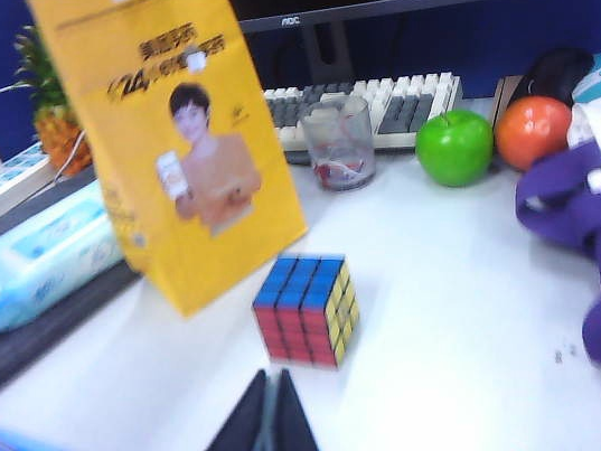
How far forward of the tool tip is the bag at 146,43, along the tool axis, in cm? -> 32.3
Is the bag at 146,43 left or right of the gripper, and by how much, in cm? Count right as positive. -> -13.1
